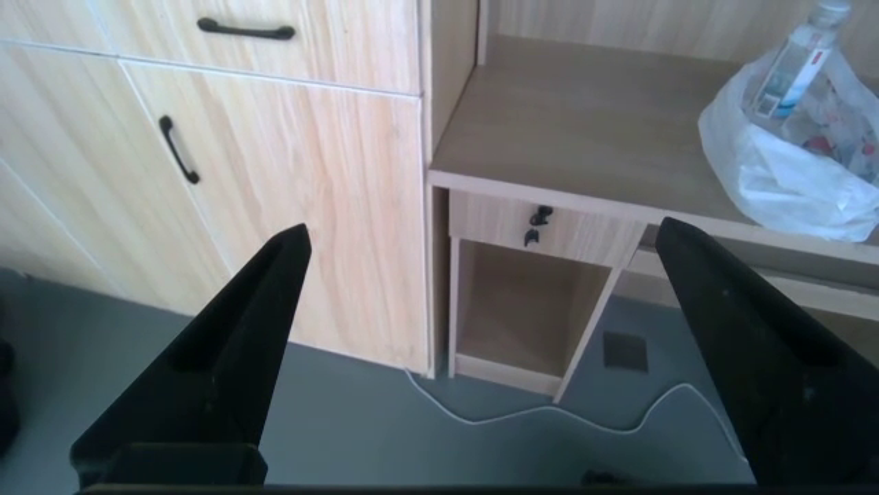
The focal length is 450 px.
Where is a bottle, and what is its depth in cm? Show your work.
Location: (811, 43)
Edges: (782, 48), (817, 72)
Apparent size = √((817 - 782)² + (72 - 48)²) = 42 px
True size ≈ 5.1 cm
Depth = focal length · true size / apparent size = 450 · 5.1 / 42 = 54.6 cm
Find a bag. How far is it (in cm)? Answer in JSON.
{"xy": [791, 187], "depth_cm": 48.1}
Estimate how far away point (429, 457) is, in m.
0.927
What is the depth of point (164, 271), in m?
0.932
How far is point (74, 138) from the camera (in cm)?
69.8
